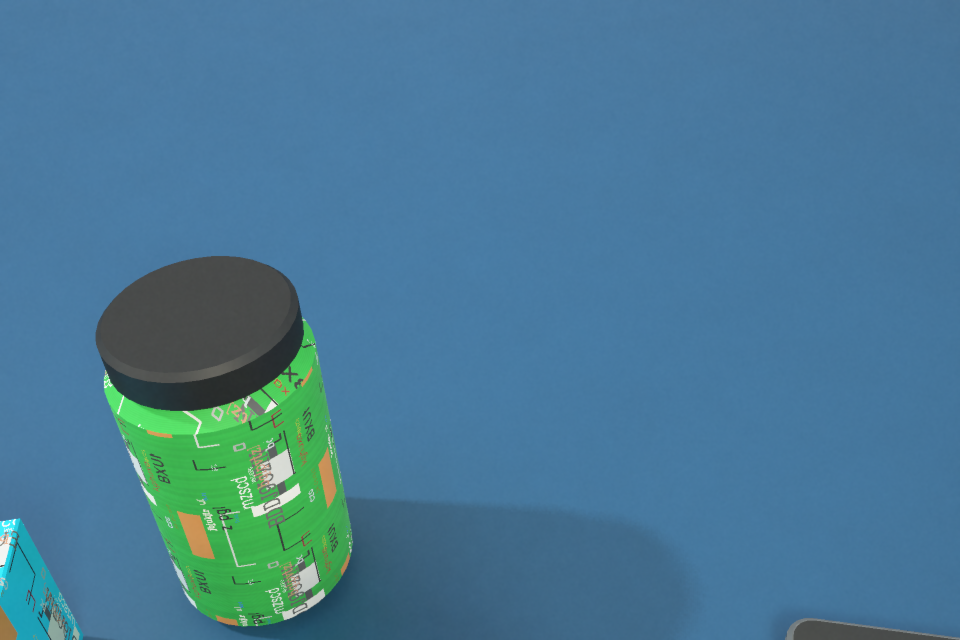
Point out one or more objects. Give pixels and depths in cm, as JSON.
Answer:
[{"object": "jar", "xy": [229, 435], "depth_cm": 27.1}]

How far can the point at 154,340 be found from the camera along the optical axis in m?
0.269

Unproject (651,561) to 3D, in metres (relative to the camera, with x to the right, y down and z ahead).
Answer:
(0.065, 0.092, 0.352)

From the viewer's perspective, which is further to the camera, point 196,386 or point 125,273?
point 125,273

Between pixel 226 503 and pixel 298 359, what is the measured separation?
5.0cm

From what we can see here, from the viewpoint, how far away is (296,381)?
0.282m

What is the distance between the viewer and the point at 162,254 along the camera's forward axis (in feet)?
1.714

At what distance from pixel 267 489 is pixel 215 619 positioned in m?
0.074

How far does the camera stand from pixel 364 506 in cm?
37.7

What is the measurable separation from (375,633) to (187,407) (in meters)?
0.120

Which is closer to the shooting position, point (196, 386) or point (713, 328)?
point (196, 386)

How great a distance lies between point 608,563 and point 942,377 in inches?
7.50

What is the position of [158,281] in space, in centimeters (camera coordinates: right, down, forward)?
(-10.1, -1.2, 29.2)

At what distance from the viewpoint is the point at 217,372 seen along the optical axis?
260 millimetres

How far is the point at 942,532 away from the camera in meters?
0.358

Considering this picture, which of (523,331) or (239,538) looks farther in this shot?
(523,331)

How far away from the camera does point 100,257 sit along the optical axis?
522mm

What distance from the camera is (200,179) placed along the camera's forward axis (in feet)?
1.922
